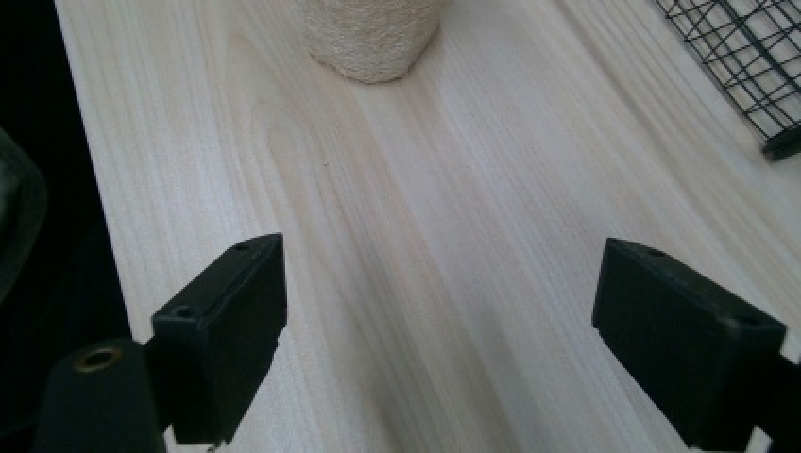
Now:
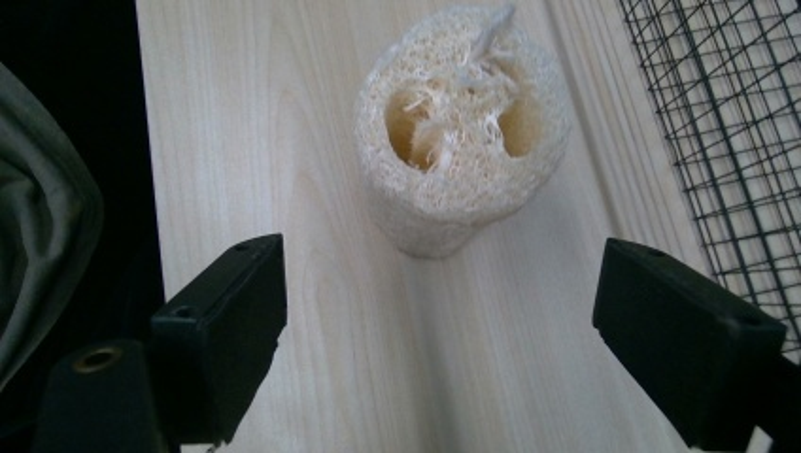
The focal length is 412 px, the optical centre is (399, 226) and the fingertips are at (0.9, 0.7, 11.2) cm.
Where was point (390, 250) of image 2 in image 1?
[340, 84]
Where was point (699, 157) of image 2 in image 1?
out of view
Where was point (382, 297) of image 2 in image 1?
[341, 131]
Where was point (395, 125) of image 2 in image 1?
out of view
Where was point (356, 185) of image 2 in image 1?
[293, 34]
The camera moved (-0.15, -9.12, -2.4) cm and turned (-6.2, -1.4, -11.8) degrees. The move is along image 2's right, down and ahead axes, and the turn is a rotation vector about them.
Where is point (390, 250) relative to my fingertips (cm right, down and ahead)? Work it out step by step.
In image 1: (340, 84)
Lens distortion: small
Without the rotation = (340, 84) rotated by (6.2, 1.4, 11.8) degrees = (384, 24)
Disparity in y = 24 − 250 = -226 px
Pixels from centre = 24 − 226 = -202 px
Depth = (focal length × move down − pixels from centre × move ahead) / disparity = (412 × (-9.12) − (-202) × (-2.4)) / (-226) = (-3757.44 − 484.8) / (-226) = -4242.24 / (-226) = 18.8 cm
Right of the camera = (x − centre x) × depth / focal length = (390 − 399) × 18.8 / 412 = -0.4 cm
Down from the camera = (y − centre y) × depth / focal length = (250 − 226) × 18.8 / 412 = 1.1 cm
From the fingertips = (right, down, depth) − fingertips = (-0.4, 1.1, 18.8) − (0.9, 0.7, 11.2) = (-1.3, 0.4, 7.6) cm
Between the fingers? no
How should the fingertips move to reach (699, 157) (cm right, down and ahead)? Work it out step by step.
In image 1: out of view, so can't triangulate
Depth ≈ 19.7 cm
Right of the camera ≈ 14.5 cm
Down from the camera ≈ -3.3 cm
From the fingertips = (right, down, depth) − fingertips = (14.5, -3.3, 19.7) − (0.9, 0.7, 11.2) = (13.6, -4.0, 8.5) cm
Between the fingers? no
